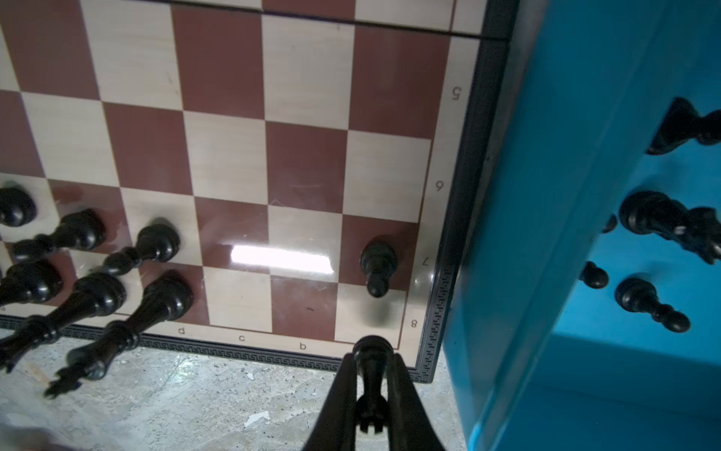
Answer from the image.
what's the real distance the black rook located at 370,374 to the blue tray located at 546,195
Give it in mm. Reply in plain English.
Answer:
Straight-line distance, the black rook located at 370,374 to the blue tray located at 546,195: 79 millimeters.
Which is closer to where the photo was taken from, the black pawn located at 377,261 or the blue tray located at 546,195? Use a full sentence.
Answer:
Comparing how far the black pawn located at 377,261 and the blue tray located at 546,195 are from the camera, the nearer is the blue tray.
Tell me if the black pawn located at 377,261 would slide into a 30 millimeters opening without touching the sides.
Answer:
Yes
